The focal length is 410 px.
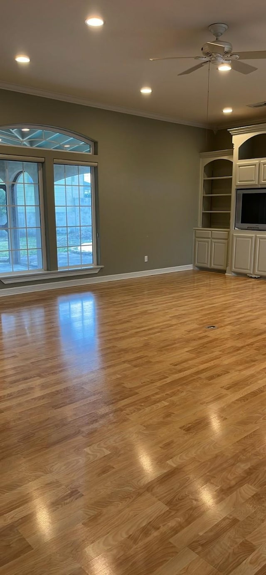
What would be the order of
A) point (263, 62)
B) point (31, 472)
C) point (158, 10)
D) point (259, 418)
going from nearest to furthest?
point (31, 472), point (259, 418), point (158, 10), point (263, 62)

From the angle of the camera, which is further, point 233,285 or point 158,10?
point 233,285

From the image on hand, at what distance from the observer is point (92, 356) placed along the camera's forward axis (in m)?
3.50

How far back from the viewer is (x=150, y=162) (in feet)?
24.6

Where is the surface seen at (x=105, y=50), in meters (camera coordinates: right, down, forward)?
(-0.29, -2.48, 4.24)

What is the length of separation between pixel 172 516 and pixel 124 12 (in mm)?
3700

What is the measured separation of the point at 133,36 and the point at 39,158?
8.42ft

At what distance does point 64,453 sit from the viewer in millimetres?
2111

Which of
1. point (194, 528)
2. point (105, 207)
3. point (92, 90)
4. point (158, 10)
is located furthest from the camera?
point (105, 207)

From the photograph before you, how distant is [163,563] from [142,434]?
86 centimetres

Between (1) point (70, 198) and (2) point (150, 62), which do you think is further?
(1) point (70, 198)

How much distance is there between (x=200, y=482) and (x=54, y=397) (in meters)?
1.22

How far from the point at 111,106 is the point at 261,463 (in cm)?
612

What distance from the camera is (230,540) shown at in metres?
1.55

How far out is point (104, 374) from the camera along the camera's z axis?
3.11 meters

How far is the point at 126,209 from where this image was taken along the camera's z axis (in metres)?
7.23

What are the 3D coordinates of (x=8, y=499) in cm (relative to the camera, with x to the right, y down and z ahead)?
(-55, 93, 178)

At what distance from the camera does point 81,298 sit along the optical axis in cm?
575

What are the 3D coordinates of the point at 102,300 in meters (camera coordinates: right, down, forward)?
(-0.42, 0.18, 5.61)

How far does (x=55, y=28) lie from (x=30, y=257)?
329 cm

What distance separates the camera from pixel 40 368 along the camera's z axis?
3.24m

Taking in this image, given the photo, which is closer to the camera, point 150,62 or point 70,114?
point 150,62

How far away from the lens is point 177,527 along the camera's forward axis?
1612 millimetres
